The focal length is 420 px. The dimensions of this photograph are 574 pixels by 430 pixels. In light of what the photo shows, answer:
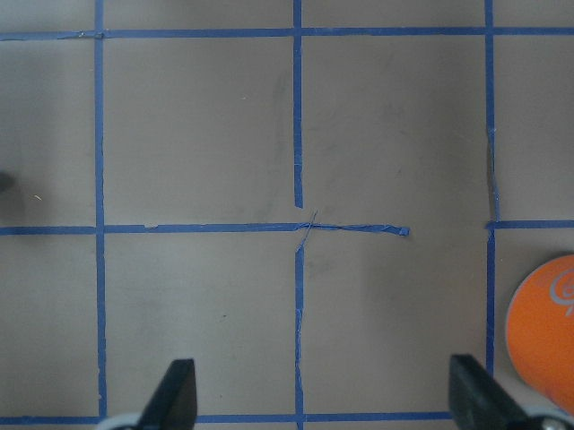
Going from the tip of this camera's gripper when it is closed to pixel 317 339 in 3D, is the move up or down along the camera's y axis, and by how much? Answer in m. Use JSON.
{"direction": "down", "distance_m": 0.096}

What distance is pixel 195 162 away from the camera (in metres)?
0.511

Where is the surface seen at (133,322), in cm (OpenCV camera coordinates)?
(-19.2, 13.2, 51.5)

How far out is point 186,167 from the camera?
1.678 ft

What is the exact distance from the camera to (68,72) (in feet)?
1.663

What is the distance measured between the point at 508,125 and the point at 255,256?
1.158 ft

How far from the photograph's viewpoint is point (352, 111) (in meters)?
0.512

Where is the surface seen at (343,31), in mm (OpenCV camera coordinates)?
(68, -226, 509)

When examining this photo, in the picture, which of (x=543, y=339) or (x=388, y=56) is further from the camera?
(x=388, y=56)

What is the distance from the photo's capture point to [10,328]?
514 millimetres

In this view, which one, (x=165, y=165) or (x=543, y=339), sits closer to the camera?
(x=543, y=339)

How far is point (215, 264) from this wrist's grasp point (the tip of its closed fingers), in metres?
0.368

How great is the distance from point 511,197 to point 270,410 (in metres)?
0.401

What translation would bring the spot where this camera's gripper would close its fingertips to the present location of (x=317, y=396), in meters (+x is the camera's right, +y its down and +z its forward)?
(0.024, 0.167, 0.359)

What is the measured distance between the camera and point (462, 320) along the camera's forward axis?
518mm

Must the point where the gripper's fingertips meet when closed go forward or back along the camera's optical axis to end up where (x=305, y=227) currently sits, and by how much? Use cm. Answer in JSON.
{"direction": "forward", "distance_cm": 35.5}

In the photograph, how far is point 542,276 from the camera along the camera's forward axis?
0.484m

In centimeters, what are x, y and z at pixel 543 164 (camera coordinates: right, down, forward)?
(31.8, -6.5, 51.5)

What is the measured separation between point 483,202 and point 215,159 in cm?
33.5

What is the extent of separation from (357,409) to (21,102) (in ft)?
1.847

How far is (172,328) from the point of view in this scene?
0.516 metres

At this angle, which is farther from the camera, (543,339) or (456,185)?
(456,185)

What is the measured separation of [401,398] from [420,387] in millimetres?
27

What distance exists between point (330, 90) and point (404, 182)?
14.6 cm

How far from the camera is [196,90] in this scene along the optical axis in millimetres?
509
